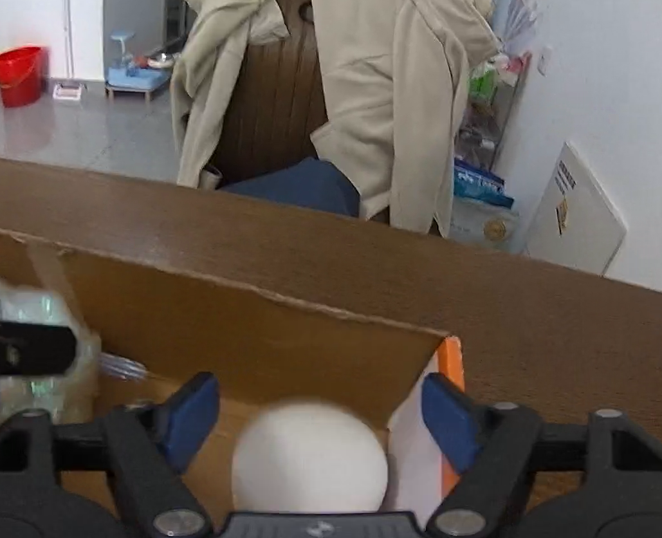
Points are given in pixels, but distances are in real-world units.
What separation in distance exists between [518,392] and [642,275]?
2.035 ft

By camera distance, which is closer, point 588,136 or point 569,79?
point 588,136

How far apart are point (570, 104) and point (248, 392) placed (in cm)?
119.0

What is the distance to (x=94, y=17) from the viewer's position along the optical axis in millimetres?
2050

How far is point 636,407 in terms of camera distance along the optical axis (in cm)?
24.7

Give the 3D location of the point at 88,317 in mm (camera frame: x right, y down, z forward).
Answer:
(-114, 23, 204)

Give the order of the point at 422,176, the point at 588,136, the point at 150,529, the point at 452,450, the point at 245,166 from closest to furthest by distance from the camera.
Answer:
the point at 150,529, the point at 452,450, the point at 422,176, the point at 245,166, the point at 588,136

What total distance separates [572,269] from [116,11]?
2.681 meters

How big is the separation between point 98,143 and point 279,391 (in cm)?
210.2

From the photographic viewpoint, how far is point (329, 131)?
0.777 meters

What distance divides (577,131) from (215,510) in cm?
116.2

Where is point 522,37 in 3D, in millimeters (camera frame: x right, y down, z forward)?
(709, -854, 1522)

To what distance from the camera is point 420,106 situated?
2.368ft

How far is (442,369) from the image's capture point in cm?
16.8

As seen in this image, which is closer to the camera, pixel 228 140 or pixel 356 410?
pixel 356 410

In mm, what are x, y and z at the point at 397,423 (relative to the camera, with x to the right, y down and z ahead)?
(30, 69, 205)

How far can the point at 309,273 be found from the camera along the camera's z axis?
0.983 feet

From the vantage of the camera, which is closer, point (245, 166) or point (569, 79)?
point (245, 166)

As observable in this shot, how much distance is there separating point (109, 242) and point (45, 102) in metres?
2.569

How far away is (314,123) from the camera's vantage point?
0.801 m

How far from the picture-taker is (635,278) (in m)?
0.711

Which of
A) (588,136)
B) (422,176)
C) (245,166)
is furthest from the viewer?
(588,136)

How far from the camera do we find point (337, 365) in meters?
0.197
